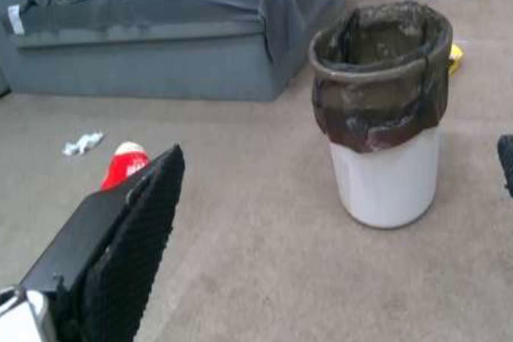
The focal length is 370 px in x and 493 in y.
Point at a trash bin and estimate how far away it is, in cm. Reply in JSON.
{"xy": [381, 92], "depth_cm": 57.3}
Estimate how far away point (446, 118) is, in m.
0.89
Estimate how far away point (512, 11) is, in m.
1.31
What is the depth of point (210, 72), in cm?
119.7
